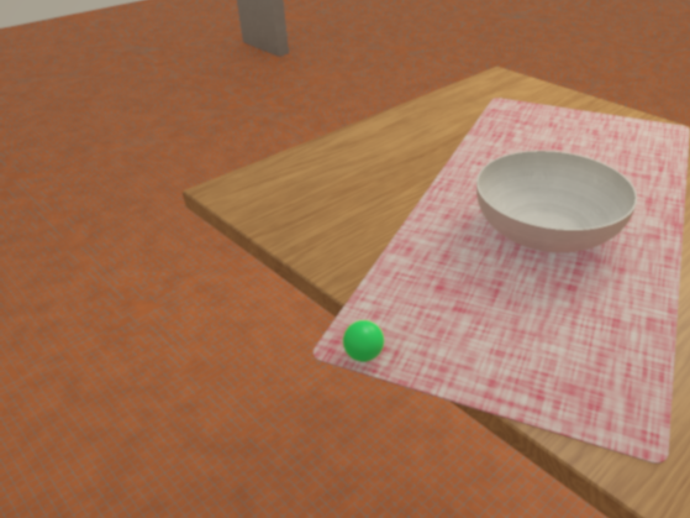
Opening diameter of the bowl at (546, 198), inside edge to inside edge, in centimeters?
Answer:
18.1
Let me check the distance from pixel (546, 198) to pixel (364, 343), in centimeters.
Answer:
36.6
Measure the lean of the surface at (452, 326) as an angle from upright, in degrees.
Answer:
90
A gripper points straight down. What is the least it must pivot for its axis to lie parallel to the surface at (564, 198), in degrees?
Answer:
56
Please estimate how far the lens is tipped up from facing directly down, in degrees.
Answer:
54
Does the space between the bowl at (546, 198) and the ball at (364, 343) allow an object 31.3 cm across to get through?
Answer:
No.
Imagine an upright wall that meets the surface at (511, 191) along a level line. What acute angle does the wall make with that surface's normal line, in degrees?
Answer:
41
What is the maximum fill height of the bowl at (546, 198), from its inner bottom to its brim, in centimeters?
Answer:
6.2
